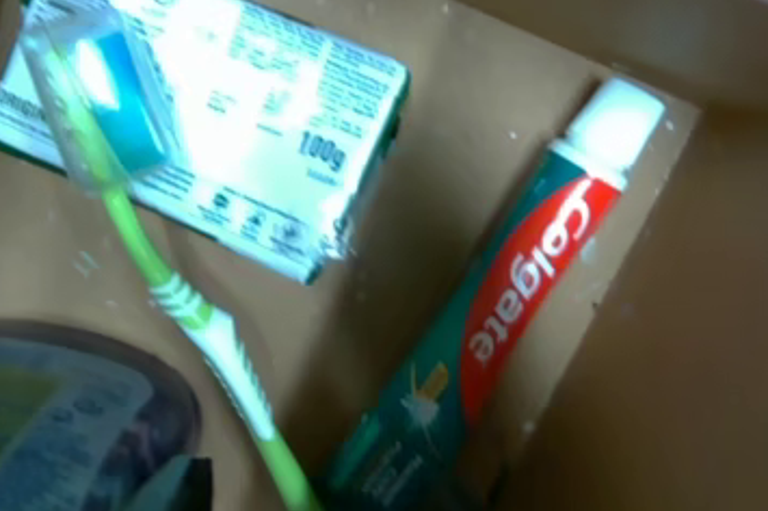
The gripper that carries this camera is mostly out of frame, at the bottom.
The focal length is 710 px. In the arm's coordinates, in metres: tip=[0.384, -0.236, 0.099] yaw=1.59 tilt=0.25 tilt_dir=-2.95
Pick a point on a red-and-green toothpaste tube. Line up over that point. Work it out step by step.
Red-and-green toothpaste tube: pixel (399, 451)
Spot straight below the gripper: (328, 288)
Gap right in the picture ≈ 0.020 m
Gap up in the picture ≈ -0.039 m
Picture right, in the arm's axes = (cos(yaw), sin(yaw)) = (cos(1.59), sin(1.59)) = (-0.019, 1.000)
Picture up, in the arm's axes = (-sin(yaw), cos(yaw)) = (-1.000, -0.019)
Move = gap right × picture right + gap up × picture up = 0.020 × (-0.019, 1.000) + (-0.039) × (-1.000, -0.019) = (0.039, 0.021) m
Goal = tip + move = (0.384, -0.236) + (0.039, 0.021) = (0.423, -0.215) m
Distance to move = √(0.039² + 0.021²) = 0.044 m
Lined up before the move (within 0.02 m)? 0.044 ≥ 0.02, so no
